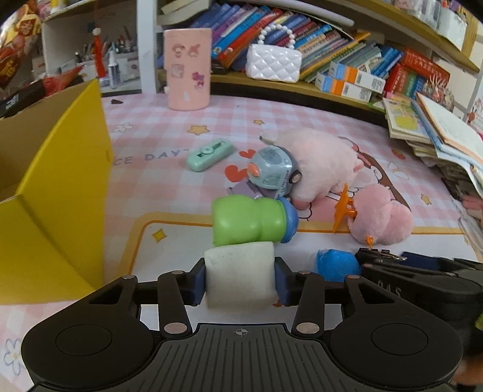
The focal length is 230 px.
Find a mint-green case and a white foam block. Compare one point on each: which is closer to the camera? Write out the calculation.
Mint-green case: pixel (210, 154), depth ≈ 27.9 cm
White foam block: pixel (240, 273), depth ≈ 13.6 cm
Compare the depths: 13.6 < 27.9
Closer to the camera: white foam block
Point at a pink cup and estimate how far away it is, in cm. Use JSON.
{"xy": [187, 69], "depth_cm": 34.0}
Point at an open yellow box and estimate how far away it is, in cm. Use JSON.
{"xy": [51, 193], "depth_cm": 10.2}
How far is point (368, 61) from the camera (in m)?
0.451
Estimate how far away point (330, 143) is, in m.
0.223
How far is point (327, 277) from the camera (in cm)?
17.3
